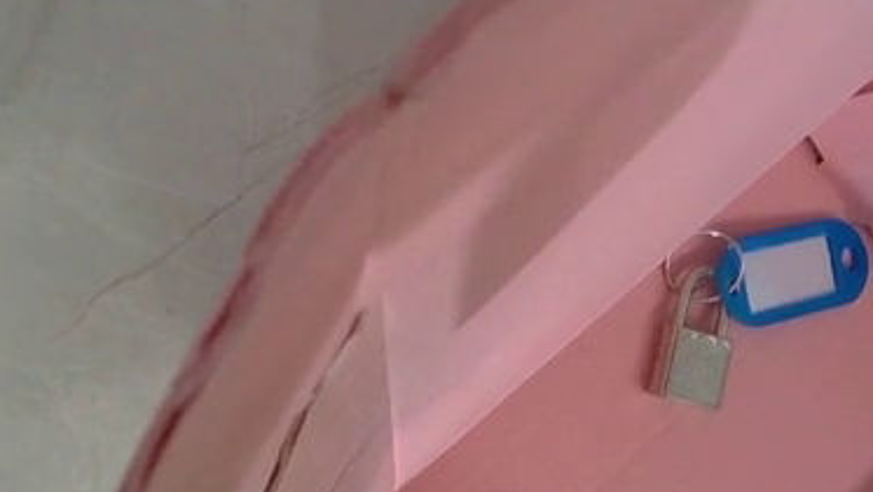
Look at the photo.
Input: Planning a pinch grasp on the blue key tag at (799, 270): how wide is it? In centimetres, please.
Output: 2.2 centimetres
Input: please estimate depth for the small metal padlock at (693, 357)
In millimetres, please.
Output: 221 millimetres
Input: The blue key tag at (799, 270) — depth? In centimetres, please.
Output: 22.7 centimetres
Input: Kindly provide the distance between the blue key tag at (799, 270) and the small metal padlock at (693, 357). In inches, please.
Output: 1.4 inches
